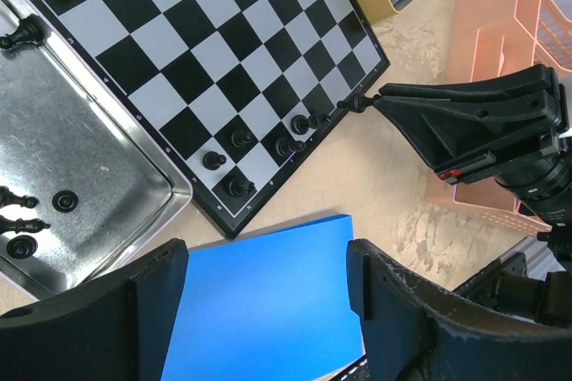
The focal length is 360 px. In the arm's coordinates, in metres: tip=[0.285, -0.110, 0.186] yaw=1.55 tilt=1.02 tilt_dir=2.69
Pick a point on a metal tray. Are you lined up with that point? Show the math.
Metal tray: at (60, 140)
Going straight down, the gripper lands at: (161, 227)
Offset right in the image ≈ -0.070 m
Offset up in the image ≈ 0.063 m
Image right, in the arm's axes = (cos(yaw), sin(yaw)) = (cos(1.55), sin(1.55)) = (0.021, 1.000)
Image up, in the arm's axes = (-sin(yaw), cos(yaw)) = (-1.000, 0.021)
Move = offset right * image right + offset up * image up = -0.070 * (0.021, 1.000) + 0.063 * (-1.000, 0.021) = (-0.064, -0.069) m
Target = tip + move = (0.285, -0.110) + (-0.064, -0.069) = (0.221, -0.179) m
Distance to move = sqrt((-0.064)^2 + (-0.069)^2) = 0.094 m
Lined up (within 0.02 m)? 0.094 >= 0.02, so no
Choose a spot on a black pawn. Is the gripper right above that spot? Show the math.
Black pawn: at (3, 199)
Going straight down, the gripper lands at: (161, 227)
Offset right in the image ≈ -0.100 m
Offset up in the image ≈ 0.021 m
Image right, in the arm's axes = (cos(yaw), sin(yaw)) = (cos(1.55), sin(1.55)) = (0.021, 1.000)
Image up, in the arm's axes = (-sin(yaw), cos(yaw)) = (-1.000, 0.021)
Move = offset right * image right + offset up * image up = -0.100 * (0.021, 1.000) + 0.021 * (-1.000, 0.021) = (-0.023, -0.100) m
Target = tip + move = (0.285, -0.110) + (-0.023, -0.100) = (0.262, -0.210) m
Distance to move = sqrt((-0.023)^2 + (-0.100)^2) = 0.103 m
Lined up (within 0.02 m)? 0.103 >= 0.02, so no
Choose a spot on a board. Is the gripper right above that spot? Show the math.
Board: at (221, 57)
Going straight down, the gripper lands at: (161, 227)
Offset right in the image ≈ 0.041 m
Offset up in the image ≈ 0.142 m
Image right, in the arm's axes = (cos(yaw), sin(yaw)) = (cos(1.55), sin(1.55)) = (0.021, 1.000)
Image up, in the arm's axes = (-sin(yaw), cos(yaw)) = (-1.000, 0.021)
Move = offset right * image right + offset up * image up = 0.041 * (0.021, 1.000) + 0.142 * (-1.000, 0.021) = (-0.141, 0.044) m
Target = tip + move = (0.285, -0.110) + (-0.141, 0.044) = (0.144, -0.066) m
Distance to move = sqrt((-0.141)^2 + 0.044^2) = 0.148 m
Lined up (within 0.02 m)? 0.148 >= 0.02, so no
